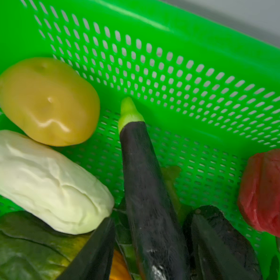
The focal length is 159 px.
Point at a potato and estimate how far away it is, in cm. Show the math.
Position in the image: (48, 102)
Opposite edges: (23, 130), (75, 72)
Span in pixels = √((75 − 23)² + (130 − 72)²) = 78 px
Real span ≈ 6.3 cm
Depth = focal length × real span / span in pixels = 159 × 6.3 / 78 = 12.8 cm
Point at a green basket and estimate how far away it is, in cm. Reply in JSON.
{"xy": [197, 83], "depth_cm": 12.4}
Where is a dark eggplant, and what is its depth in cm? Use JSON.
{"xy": [143, 168], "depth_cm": 13.3}
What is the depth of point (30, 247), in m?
0.122
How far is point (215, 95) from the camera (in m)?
0.128
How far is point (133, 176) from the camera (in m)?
0.132
